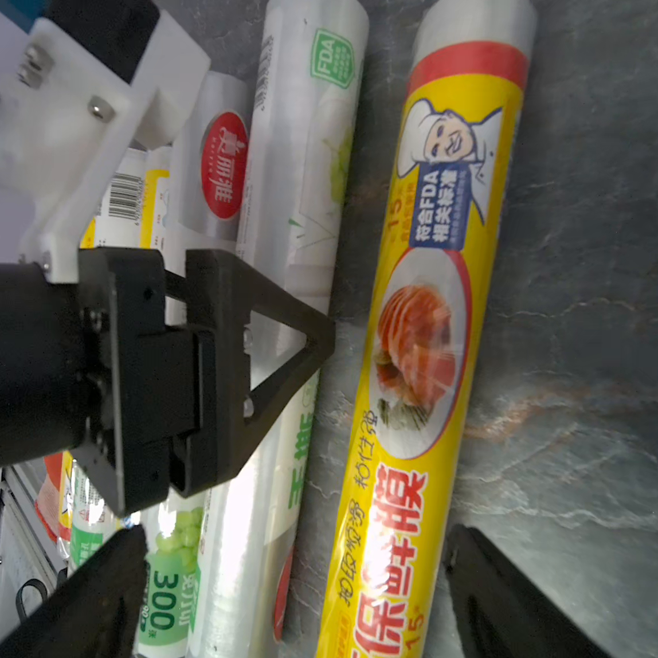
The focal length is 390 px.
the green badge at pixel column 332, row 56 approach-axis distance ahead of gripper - 13.1 centimetres
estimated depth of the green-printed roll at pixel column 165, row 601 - 21.3 centimetres
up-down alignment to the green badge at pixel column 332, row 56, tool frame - 11.4 centimetres up
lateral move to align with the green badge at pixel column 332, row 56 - 1.6 centimetres right
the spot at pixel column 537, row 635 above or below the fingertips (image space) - below
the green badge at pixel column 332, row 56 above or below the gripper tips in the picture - above
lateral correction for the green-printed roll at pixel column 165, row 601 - left
